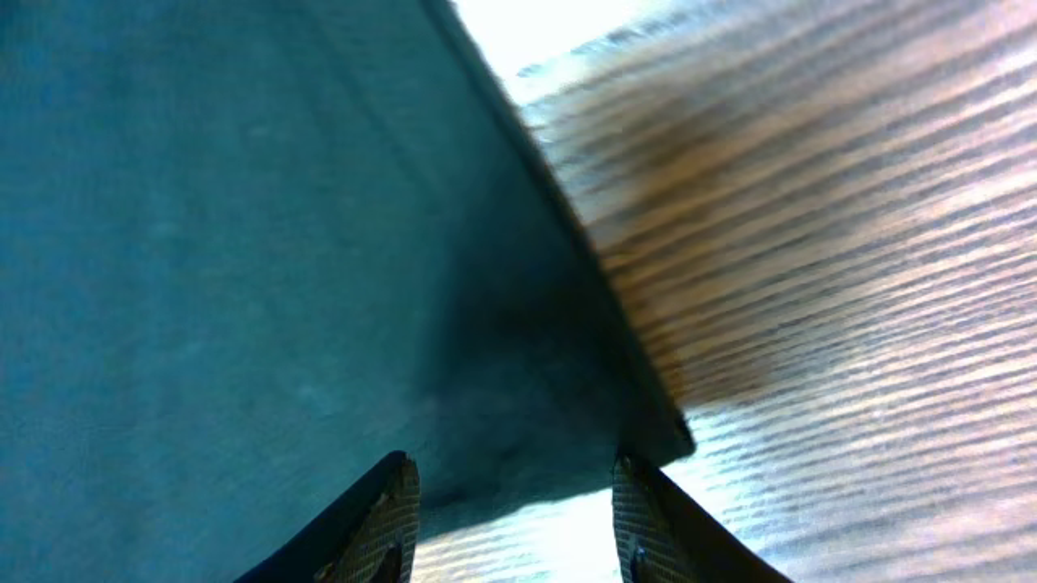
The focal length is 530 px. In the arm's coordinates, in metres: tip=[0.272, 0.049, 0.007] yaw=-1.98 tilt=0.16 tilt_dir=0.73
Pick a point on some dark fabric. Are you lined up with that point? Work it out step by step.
Dark fabric: pixel (303, 293)
Where the gripper would land: (526, 424)
Offset right in the image ≈ -0.046 m
Offset up in the image ≈ 0.027 m
Image right, in the arm's axes = (cos(yaw), sin(yaw)) = (cos(-1.98), sin(-1.98)) = (-0.398, -0.917)
Image up, in the arm's axes = (-sin(yaw), cos(yaw)) = (0.917, -0.398)
Move = offset right × image right + offset up × image up = -0.046 × (-0.398, -0.917) + 0.027 × (0.917, -0.398) = (0.043, 0.031) m
Target = tip + move = (0.272, 0.049) + (0.043, 0.031) = (0.315, 0.080) m
Length of the move = √(0.043² + 0.031²) = 0.053 m
Lined up (within 0.02 m)? 0.053 ≥ 0.02, so no
